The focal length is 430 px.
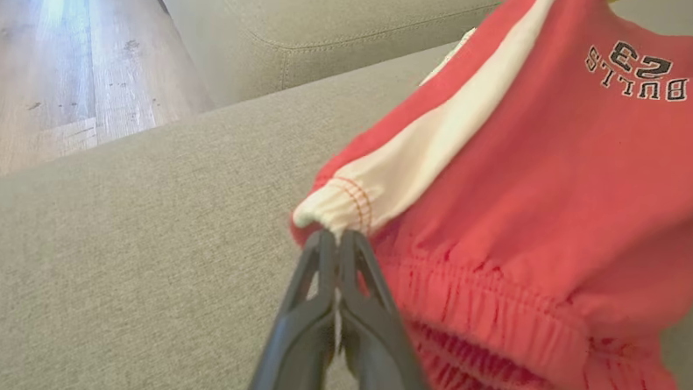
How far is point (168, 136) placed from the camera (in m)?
0.301

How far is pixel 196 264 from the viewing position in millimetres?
198

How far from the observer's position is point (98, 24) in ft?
4.854

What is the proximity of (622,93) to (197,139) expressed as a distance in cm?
25.5

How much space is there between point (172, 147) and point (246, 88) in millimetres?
285

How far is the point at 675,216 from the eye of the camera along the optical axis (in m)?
0.153

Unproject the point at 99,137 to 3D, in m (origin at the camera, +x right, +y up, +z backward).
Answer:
(-0.560, 0.131, -0.956)

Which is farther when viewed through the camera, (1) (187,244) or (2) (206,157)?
(2) (206,157)

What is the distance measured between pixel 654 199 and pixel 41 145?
113.5 centimetres

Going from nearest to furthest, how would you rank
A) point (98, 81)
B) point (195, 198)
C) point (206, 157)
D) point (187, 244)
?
point (187, 244) < point (195, 198) < point (206, 157) < point (98, 81)

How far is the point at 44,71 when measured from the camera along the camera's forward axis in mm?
1224

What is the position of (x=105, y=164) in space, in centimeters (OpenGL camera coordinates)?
(-15.9, 2.0, -27.8)

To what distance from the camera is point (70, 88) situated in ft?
3.737

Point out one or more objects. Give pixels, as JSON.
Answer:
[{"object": "elastic waistband", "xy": [519, 323]}]

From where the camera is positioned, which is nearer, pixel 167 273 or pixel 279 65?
pixel 167 273

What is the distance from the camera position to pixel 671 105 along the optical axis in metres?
0.223

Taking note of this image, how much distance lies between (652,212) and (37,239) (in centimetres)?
28.2

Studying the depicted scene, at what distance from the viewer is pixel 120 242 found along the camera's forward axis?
213 millimetres
